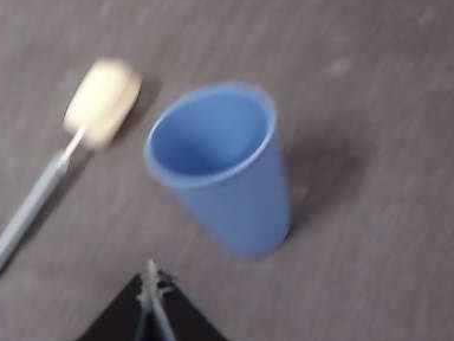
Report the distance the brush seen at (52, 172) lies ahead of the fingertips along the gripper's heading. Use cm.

Estimated 37.3 cm.

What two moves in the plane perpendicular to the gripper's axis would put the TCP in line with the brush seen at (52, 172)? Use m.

It's 0.095 m left and 0.104 m down in the gripper's frame.

